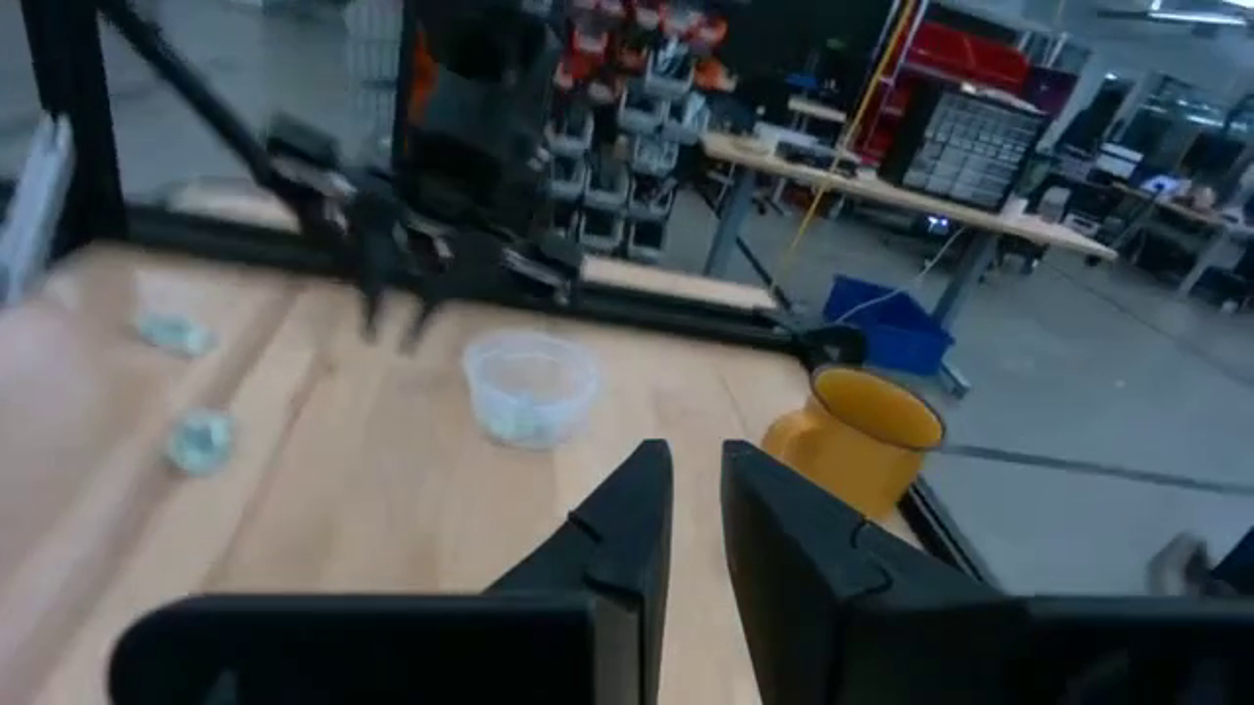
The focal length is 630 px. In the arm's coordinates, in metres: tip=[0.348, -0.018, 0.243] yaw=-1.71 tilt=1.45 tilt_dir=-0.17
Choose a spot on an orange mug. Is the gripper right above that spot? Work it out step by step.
Orange mug: at (855, 439)
Where the gripper would land: below the picture
Error right in the picture ≈ 0.198 m
Error up in the picture ≈ 0.289 m
Picture right, in the arm's axes = (cos(yaw), sin(yaw)) = (cos(-1.71), sin(-1.71)) = (-0.139, -0.990)
Picture up, in the arm's axes = (-sin(yaw), cos(yaw)) = (0.990, -0.139)
Move = error right × picture right + error up × picture up = 0.198 × (-0.139, -0.990) + 0.289 × (0.990, -0.139) = (0.259, -0.236) m
Target = tip + move = (0.348, -0.018) + (0.259, -0.236) = (0.607, -0.254) m
Length of the move = √(0.259² + (-0.236)²) = 0.350 m
Lined up (within 0.02 m)? 0.350 ≥ 0.02, so no
